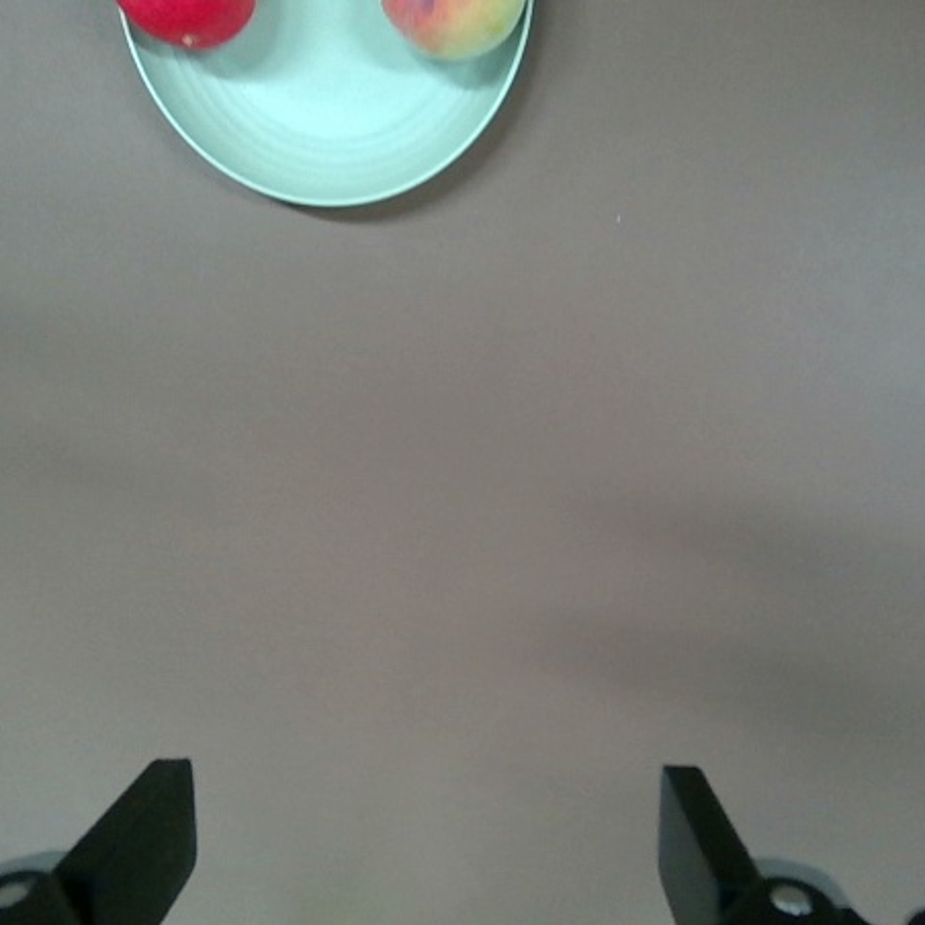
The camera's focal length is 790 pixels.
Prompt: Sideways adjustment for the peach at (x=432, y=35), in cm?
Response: Lining my fingers up with the peach at (x=432, y=35) takes a sideways move of 1.4 cm to the left.

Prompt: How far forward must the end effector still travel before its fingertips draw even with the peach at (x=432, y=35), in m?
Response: In the gripper's forward direction, the gap from the tips to the peach at (x=432, y=35) measures 0.268 m.

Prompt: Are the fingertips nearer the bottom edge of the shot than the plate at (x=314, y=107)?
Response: Yes.

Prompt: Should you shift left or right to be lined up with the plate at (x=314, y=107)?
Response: In the photo, the plate at (x=314, y=107) is found to the left of the gripper.

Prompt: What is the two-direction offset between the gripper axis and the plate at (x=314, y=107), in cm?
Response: The alignment correction needed for the plate at (x=314, y=107) in the gripper's frame is 8.6 cm to the left and 24.9 cm up.

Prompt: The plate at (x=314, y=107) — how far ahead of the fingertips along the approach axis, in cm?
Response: Along the gripper's pointing direction, the plate at (x=314, y=107) lies ahead of the fingertips by 32.5 cm.

